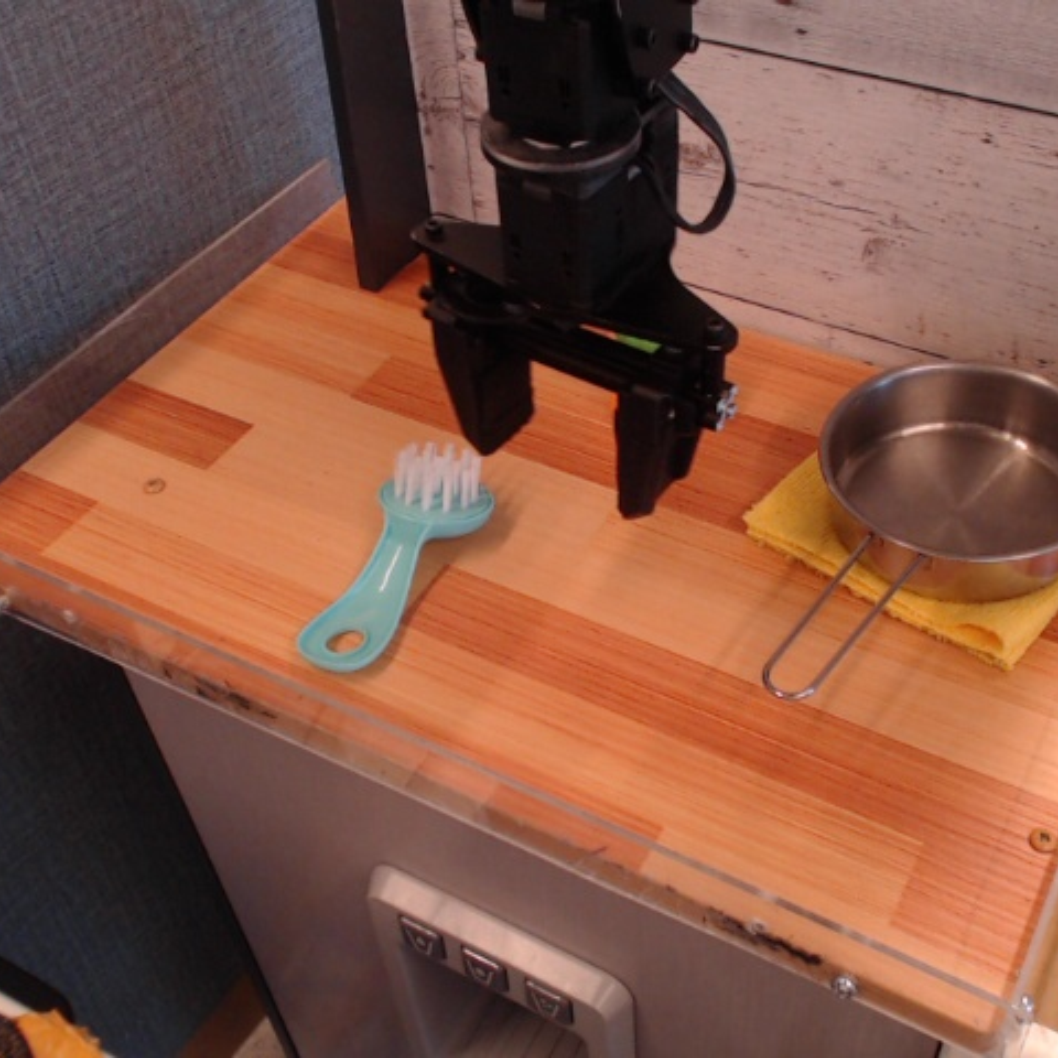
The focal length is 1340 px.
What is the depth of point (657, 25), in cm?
31.3
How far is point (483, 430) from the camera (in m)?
0.40
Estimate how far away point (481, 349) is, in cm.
38.7
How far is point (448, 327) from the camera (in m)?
0.38
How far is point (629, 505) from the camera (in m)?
0.39
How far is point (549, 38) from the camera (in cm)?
30.4
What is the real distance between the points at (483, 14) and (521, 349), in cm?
10.0
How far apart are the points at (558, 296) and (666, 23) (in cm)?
7.3
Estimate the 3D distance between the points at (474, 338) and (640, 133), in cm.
8.1
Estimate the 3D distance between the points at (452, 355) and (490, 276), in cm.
3.2
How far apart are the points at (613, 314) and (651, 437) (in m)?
0.04
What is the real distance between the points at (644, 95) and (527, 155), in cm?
3.1
